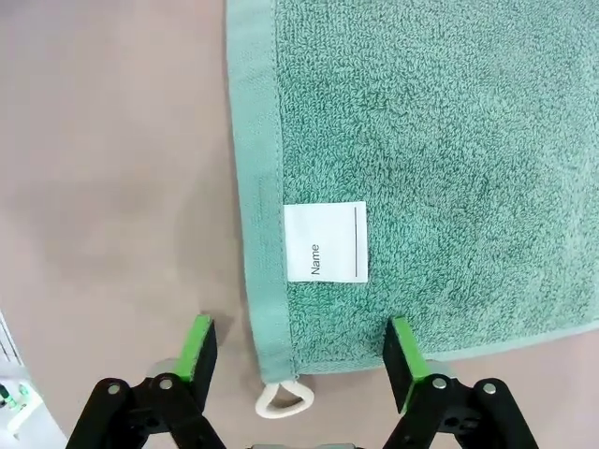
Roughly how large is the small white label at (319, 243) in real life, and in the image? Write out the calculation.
Real span ≈ 3.2 cm
Edge pixels: (285, 244), (366, 242)
Apparent span = √((366 − 285)² + (244 − 242)²) = 81 px
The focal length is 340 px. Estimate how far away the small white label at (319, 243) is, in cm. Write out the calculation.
Distance = focal length × real span ÷ apparent span = 340 × 3.2 ÷ 81 = 13.4 cm
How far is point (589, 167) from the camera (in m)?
0.120
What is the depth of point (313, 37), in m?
0.110
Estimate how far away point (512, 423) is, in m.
0.068
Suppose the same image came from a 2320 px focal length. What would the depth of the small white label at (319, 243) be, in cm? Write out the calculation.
Distance = focal length × real span ÷ apparent span = 2320 × 3.2 ÷ 81 = 91.7 cm
